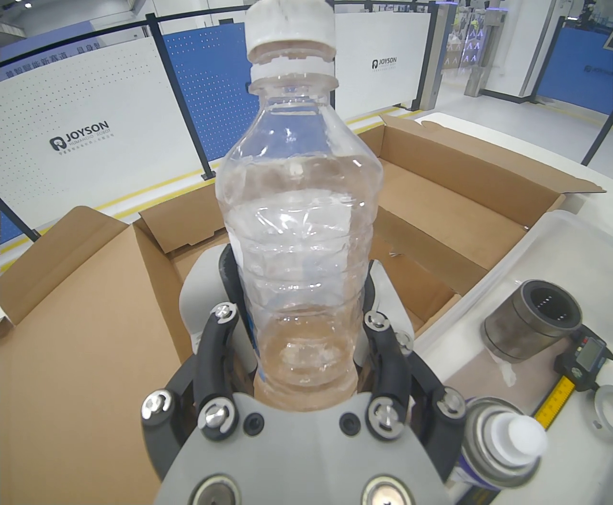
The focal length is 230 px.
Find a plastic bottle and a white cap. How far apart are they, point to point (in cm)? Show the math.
Plastic bottle: pixel (297, 188), depth ≈ 7.8 cm
White cap: pixel (516, 439), depth ≈ 9.6 cm
Difference in the image plane ≈ 14.9 cm
Depth difference = 9.6 − 7.8 = 1.8 cm
Distance = √(difference in the image plane² + depth difference²) = √(14.9² + 1.8²) = 15.0 cm
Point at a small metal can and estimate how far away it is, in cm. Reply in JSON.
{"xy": [477, 467], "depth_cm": 10.2}
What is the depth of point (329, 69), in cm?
8.2
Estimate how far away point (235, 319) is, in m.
0.091
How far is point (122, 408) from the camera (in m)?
0.162
